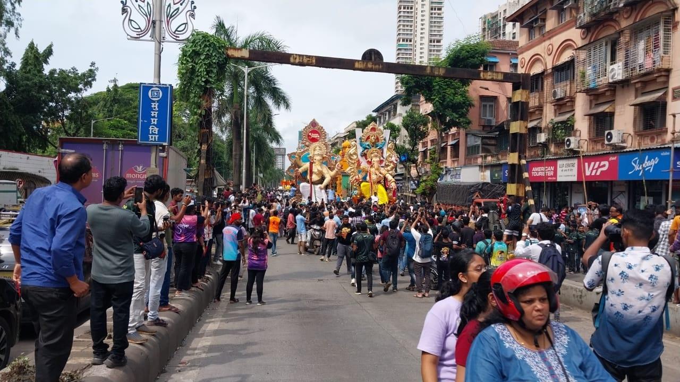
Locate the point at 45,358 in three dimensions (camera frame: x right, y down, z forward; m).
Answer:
(-2.05, 1.17, 3.95)

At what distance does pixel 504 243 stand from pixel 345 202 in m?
16.4

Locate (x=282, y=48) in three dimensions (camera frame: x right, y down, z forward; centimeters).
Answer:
(-283, -699, 2780)

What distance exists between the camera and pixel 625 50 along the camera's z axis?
73.0 feet

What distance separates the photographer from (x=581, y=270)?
1506 centimetres

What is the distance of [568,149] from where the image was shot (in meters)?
26.5

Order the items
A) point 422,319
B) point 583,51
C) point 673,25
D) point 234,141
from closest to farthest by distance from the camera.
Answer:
point 422,319 → point 673,25 → point 583,51 → point 234,141

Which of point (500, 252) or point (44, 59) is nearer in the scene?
point (500, 252)

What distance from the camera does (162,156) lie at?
11805 mm

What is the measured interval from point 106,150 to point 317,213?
8331mm

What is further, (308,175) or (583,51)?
(308,175)

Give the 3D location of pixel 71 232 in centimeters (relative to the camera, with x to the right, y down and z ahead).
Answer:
(-185, 29, 392)

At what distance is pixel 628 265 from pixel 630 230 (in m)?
0.28

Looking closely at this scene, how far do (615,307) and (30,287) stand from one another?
13.6ft

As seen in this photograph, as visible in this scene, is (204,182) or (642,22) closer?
(204,182)

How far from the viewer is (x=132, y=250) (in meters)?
5.03

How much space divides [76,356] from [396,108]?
65.5 meters

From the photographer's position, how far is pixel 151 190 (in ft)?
20.3

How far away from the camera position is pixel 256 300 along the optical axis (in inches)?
431

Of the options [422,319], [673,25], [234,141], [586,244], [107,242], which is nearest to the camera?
[107,242]

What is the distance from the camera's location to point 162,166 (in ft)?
41.1

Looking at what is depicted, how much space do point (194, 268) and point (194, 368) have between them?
3697 millimetres

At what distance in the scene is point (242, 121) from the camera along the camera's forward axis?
36.1 meters
